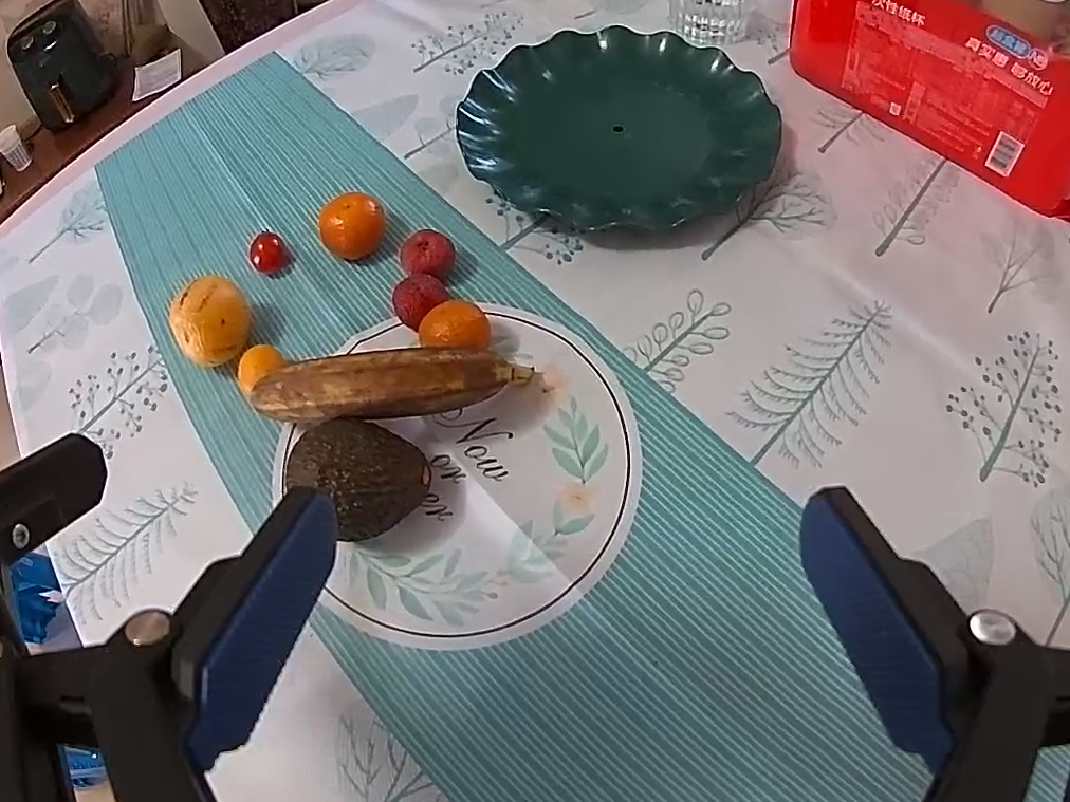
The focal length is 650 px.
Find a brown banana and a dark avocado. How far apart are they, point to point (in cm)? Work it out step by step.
Brown banana: at (368, 386), depth ≈ 29.7 cm
Dark avocado: at (363, 466), depth ≈ 27.8 cm
Difference in the image plane ≈ 3.5 cm
Depth difference = 29.7 - 27.8 = 1.9 cm
Straight-line distance = sqrt(difference in the image plane^2 + depth difference^2) = sqrt(3.5^2 + 1.9^2) = 4.0 cm
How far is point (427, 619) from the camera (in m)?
0.29
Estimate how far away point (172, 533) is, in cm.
31.1
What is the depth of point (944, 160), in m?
0.47
